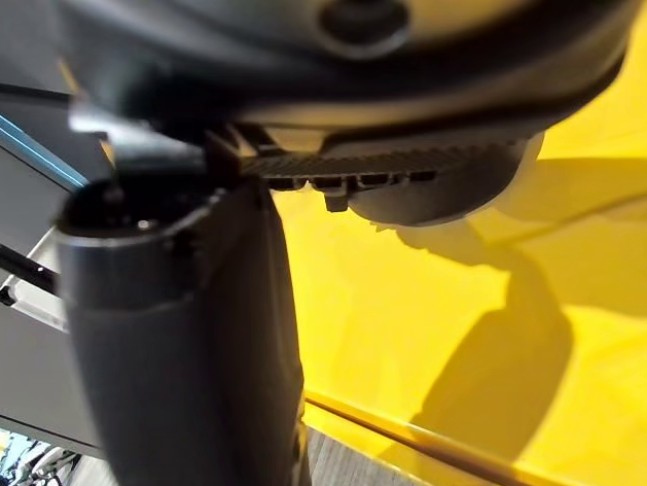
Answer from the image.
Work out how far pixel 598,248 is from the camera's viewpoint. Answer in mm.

roughly 132 mm

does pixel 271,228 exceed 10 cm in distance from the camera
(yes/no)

no

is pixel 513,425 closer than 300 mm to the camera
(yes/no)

yes

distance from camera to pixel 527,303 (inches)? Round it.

roughly 5 in

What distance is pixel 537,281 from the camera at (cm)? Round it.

roughly 14 cm

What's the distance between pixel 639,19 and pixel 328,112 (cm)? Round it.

roughly 20 cm

